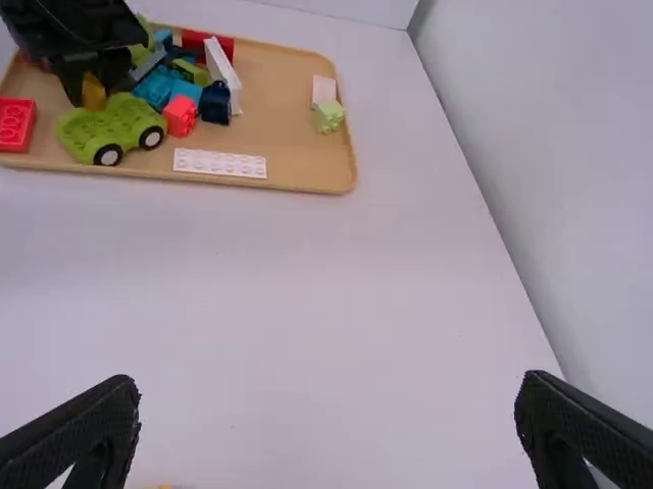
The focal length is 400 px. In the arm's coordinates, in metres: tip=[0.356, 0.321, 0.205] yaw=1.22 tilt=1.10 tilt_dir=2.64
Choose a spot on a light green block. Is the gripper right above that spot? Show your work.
Light green block: pixel (329, 116)
Where the gripper would land: (236, 487)
Gap right in the picture ~ 0.057 m
Gap up in the picture ~ 0.394 m
Picture right, in the arm's axes = (cos(yaw), sin(yaw)) = (cos(1.22), sin(1.22)) = (0.344, 0.939)
Picture up, in the arm's axes = (-sin(yaw), cos(yaw)) = (-0.939, 0.344)
Move = gap right * picture right + gap up * picture up = 0.057 * (0.344, 0.939) + 0.394 * (-0.939, 0.344) = (-0.350, 0.189) m
Target = tip + move = (0.356, 0.321) + (-0.350, 0.189) = (0.006, 0.510) m
Distance to move = sqrt((-0.350)**2 + 0.189**2) = 0.398 m
Lined up (within 0.02 m)? 0.398 >= 0.02, so no
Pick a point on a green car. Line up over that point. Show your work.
Green car: pixel (110, 126)
Where the gripper would land: (236, 487)
Gap right in the picture ~ -0.167 m
Gap up in the picture ~ 0.302 m
Picture right, in the arm's axes = (cos(yaw), sin(yaw)) = (cos(1.22), sin(1.22)) = (0.344, 0.939)
Picture up, in the arm's axes = (-sin(yaw), cos(yaw)) = (-0.939, 0.344)
Move = gap right * picture right + gap up * picture up = -0.167 * (0.344, 0.939) + 0.302 * (-0.939, 0.344) = (-0.341, -0.053) m
Target = tip + move = (0.356, 0.321) + (-0.341, -0.053) = (0.015, 0.268) m
Distance to move = sqrt((-0.341)**2 + (-0.053)**2) = 0.345 m
Lined up to begin with (within 0.02 m)? 0.345 >= 0.02, so no
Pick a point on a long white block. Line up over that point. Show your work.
Long white block: pixel (219, 164)
Where the gripper would land: (236, 487)
Gap right in the picture ~ -0.058 m
Gap up in the picture ~ 0.294 m
Picture right, in the arm's axes = (cos(yaw), sin(yaw)) = (cos(1.22), sin(1.22)) = (0.344, 0.939)
Picture up, in the arm's axes = (-sin(yaw), cos(yaw)) = (-0.939, 0.344)
Move = gap right * picture right + gap up * picture up = -0.058 * (0.344, 0.939) + 0.294 * (-0.939, 0.344) = (-0.296, 0.047) m
Target = tip + move = (0.356, 0.321) + (-0.296, 0.047) = (0.060, 0.368) m
Distance to move = sqrt((-0.296)**2 + 0.047**2) = 0.300 m
Lined up to begin with (within 0.02 m)? 0.300 >= 0.02, so no
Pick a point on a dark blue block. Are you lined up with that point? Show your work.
Dark blue block: pixel (215, 102)
Where the gripper would land: (236, 487)
Gap right in the picture ~ -0.075 m
Gap up in the picture ~ 0.365 m
Picture right, in the arm's axes = (cos(yaw), sin(yaw)) = (cos(1.22), sin(1.22)) = (0.344, 0.939)
Picture up, in the arm's axes = (-sin(yaw), cos(yaw)) = (-0.939, 0.344)
Move = gap right * picture right + gap up * picture up = -0.075 * (0.344, 0.939) + 0.365 * (-0.939, 0.344) = (-0.369, 0.055) m
Target = tip + move = (0.356, 0.321) + (-0.369, 0.055) = (-0.013, 0.376) m
Distance to move = sqrt((-0.369)**2 + 0.055**2) = 0.373 m
Lined up (within 0.02 m)? 0.373 >= 0.02, so no
